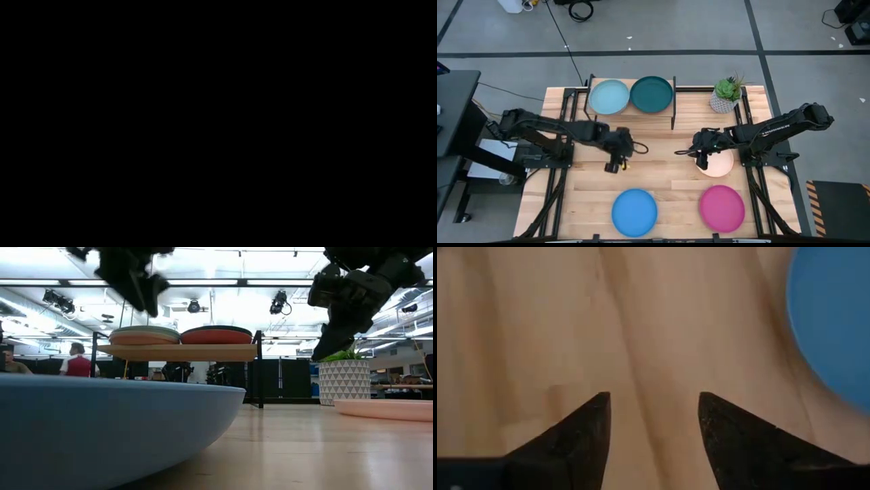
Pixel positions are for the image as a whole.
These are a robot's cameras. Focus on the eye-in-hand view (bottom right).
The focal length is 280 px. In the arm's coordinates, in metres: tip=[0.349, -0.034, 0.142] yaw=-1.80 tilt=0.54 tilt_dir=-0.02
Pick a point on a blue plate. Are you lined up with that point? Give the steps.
Blue plate: pixel (859, 312)
Spot straight below the gripper: (666, 408)
Error right in the image ≈ 0.166 m
Error up in the image ≈ 0.081 m
Image right, in the arm's axes = (cos(yaw), sin(yaw)) = (cos(-1.80), sin(-1.80)) = (-0.227, -0.974)
Image up, in the arm's axes = (-sin(yaw), cos(yaw)) = (0.974, -0.227)
Move = error right × image right + error up × image up = 0.166 × (-0.227, -0.974) + 0.081 × (0.974, -0.227) = (0.041, -0.180) m
Goal = tip + move = (0.349, -0.034) + (0.041, -0.180) = (0.390, -0.214) m
Length of the move = √(0.041² + (-0.180)²) = 0.185 m
Lined up (within 0.02 m)? 0.185 ≥ 0.02, so no
